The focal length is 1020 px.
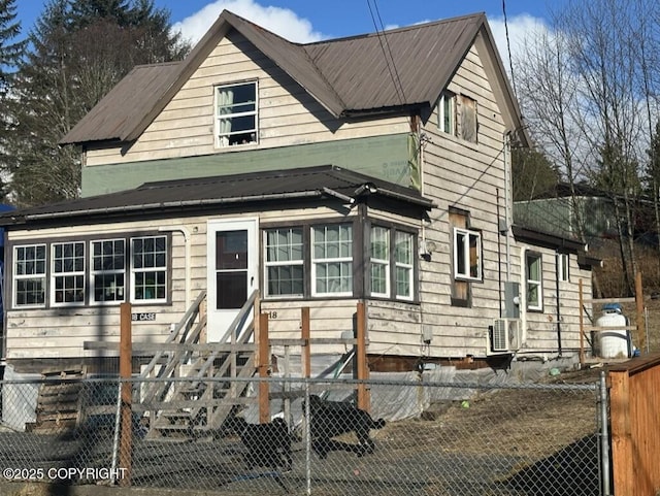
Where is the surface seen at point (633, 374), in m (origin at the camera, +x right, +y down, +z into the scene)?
(2.81, 1.18, 9.49)

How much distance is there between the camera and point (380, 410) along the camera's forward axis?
18469 mm

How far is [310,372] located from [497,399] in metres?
4.54

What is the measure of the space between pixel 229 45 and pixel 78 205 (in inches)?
185

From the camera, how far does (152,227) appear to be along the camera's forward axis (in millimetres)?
19891

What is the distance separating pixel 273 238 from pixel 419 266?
295 cm

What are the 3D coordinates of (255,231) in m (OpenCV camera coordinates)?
(-1.37, -0.30, 18.83)

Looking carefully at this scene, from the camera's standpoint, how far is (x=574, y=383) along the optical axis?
70.7 feet

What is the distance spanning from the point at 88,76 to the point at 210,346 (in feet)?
96.1

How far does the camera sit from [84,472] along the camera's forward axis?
11.8m

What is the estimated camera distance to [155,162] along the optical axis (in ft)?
74.0

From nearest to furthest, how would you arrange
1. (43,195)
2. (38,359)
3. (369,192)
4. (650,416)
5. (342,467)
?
(650,416)
(342,467)
(369,192)
(38,359)
(43,195)

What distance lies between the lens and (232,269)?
1903cm

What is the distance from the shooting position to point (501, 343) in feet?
72.8

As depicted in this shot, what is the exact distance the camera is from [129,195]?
2108 centimetres

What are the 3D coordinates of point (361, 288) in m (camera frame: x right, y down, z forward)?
(0.55, 0.70, 17.88)

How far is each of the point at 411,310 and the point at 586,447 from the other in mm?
6281

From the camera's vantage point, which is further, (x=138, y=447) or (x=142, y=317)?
(x=142, y=317)

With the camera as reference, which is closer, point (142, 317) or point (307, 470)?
point (307, 470)

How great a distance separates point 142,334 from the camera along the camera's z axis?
1992 centimetres

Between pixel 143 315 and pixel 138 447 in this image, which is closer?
pixel 138 447

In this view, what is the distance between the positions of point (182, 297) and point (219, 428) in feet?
14.3

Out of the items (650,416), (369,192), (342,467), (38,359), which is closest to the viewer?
(650,416)
